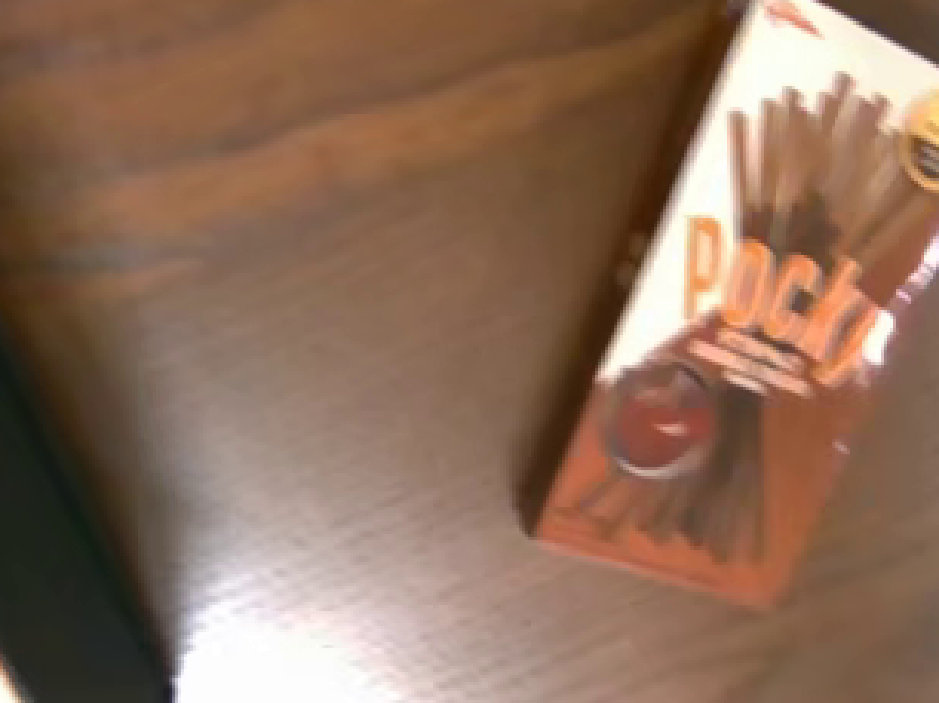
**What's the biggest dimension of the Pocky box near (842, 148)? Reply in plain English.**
close to 14.5 cm

